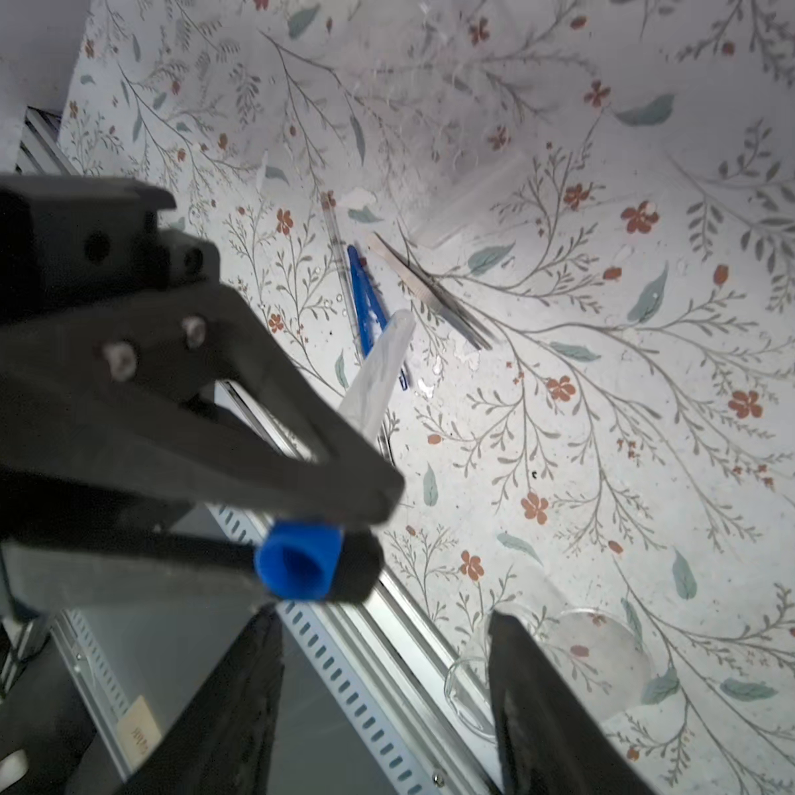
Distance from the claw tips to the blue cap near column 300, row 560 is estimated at 0.024 m.
